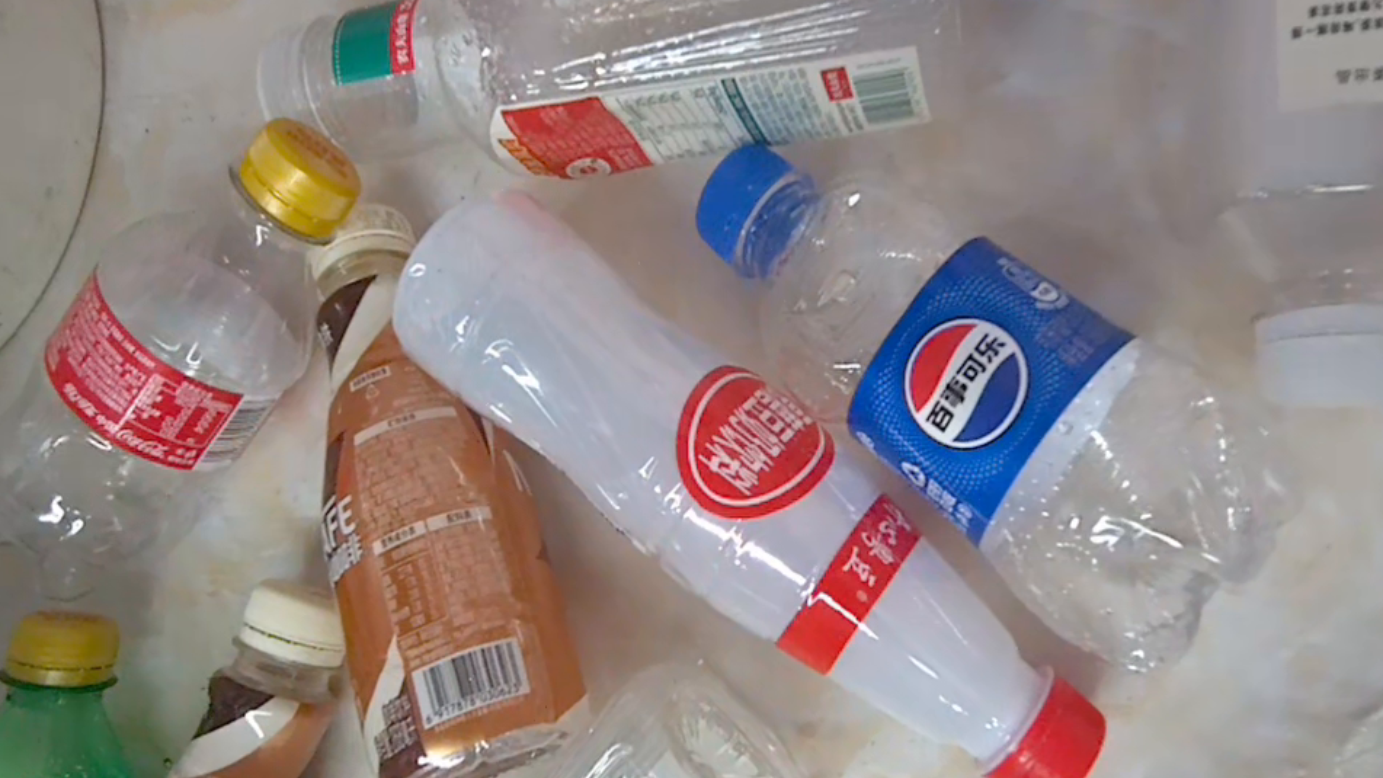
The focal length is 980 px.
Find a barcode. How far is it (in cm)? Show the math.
Position in the image: (473, 678)
Opposite edges: (418, 700), (523, 661)
Apparent span = sqrt((523 - 418)^2 + (700 - 661)^2) = 112 px
True span ≈ 2.7 cm
Distance = focal length * true span / apparent span = 980 * 2.7 / 112 = 23.6 cm
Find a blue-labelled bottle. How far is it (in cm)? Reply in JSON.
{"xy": [1065, 435], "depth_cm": 20.9}
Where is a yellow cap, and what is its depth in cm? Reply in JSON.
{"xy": [298, 175], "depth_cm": 27.7}
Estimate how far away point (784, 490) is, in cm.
23.5
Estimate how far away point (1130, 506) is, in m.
0.208
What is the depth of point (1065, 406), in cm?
20.9
